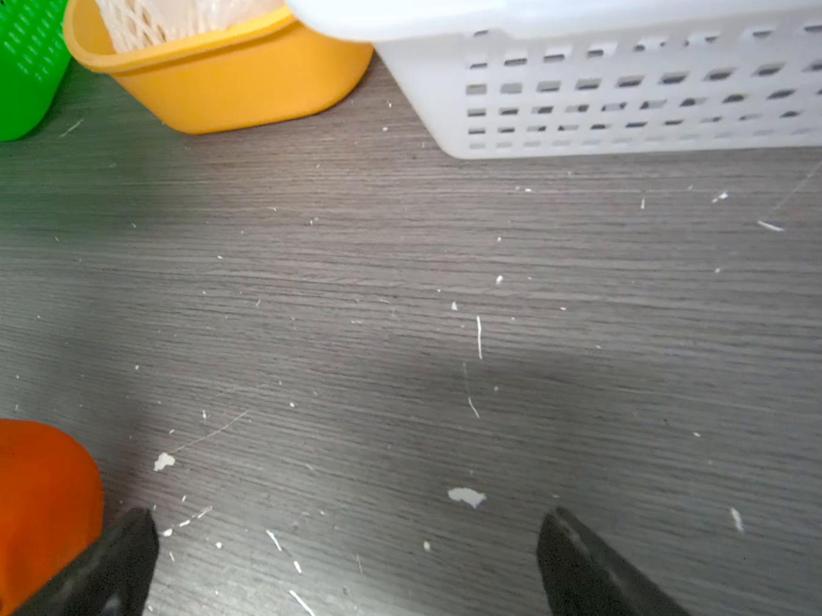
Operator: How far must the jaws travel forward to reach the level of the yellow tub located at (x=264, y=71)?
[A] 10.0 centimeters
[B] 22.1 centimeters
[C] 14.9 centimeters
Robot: C
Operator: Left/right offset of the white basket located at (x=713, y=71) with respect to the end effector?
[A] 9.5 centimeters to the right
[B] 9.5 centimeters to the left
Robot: A
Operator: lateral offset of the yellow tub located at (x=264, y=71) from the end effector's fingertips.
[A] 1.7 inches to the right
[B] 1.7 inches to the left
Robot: B
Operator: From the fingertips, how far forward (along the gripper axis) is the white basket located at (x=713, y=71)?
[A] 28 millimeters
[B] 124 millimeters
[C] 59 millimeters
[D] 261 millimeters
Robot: C
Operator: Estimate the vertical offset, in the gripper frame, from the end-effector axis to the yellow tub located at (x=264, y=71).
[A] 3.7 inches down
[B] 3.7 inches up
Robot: B
